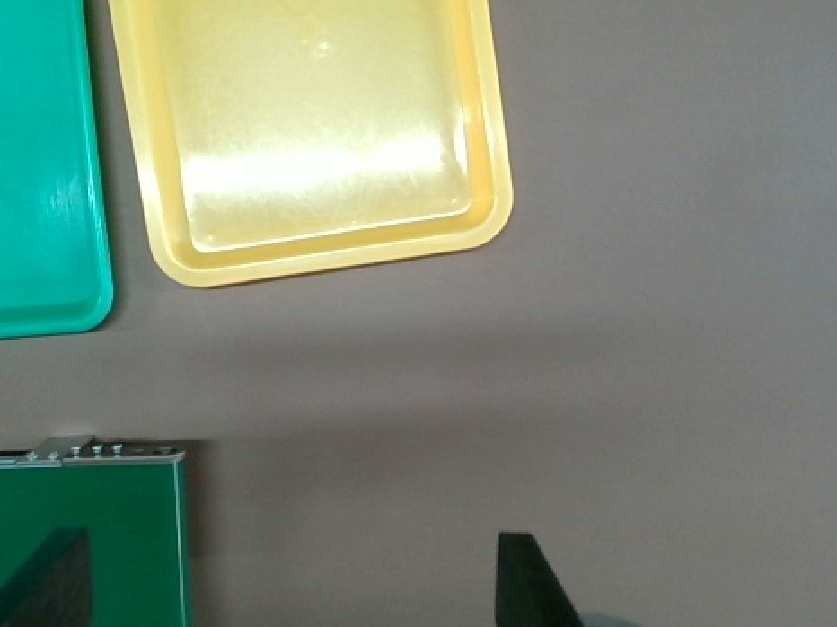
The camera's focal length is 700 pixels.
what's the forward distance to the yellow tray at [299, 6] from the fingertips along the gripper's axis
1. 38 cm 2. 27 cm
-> 1
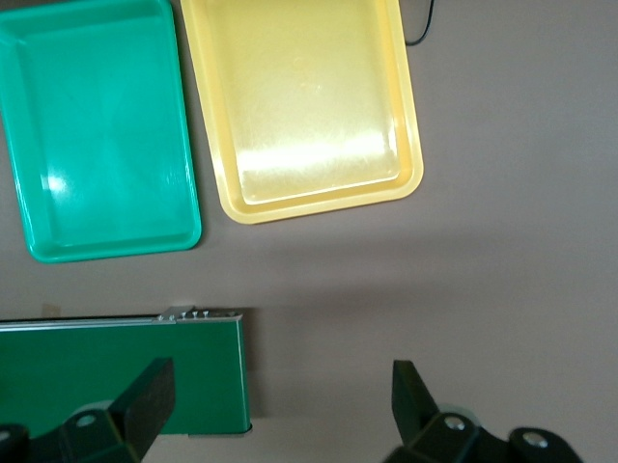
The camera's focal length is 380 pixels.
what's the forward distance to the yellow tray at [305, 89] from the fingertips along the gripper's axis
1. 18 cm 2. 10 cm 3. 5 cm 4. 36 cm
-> 4
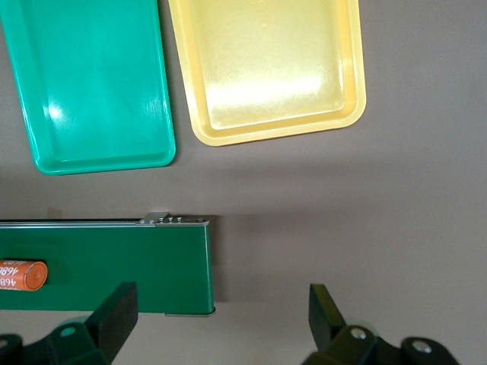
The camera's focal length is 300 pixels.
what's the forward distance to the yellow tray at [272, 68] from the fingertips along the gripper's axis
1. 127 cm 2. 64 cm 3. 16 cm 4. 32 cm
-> 4
